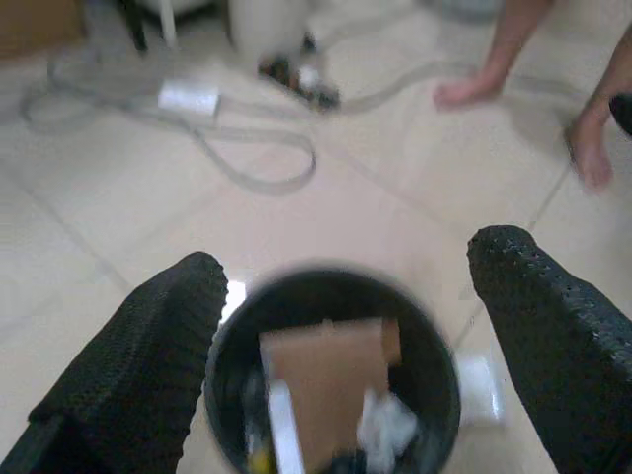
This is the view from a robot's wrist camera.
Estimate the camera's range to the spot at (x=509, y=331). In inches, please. 3.3 inches
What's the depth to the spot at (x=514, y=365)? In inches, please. 3.2 inches
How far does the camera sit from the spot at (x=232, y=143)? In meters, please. 0.973 meters
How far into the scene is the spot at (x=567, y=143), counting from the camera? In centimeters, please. 112.3 centimeters
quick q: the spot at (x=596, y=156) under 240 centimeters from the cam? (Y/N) Y
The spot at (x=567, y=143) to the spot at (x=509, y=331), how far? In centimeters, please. 126.0 centimeters
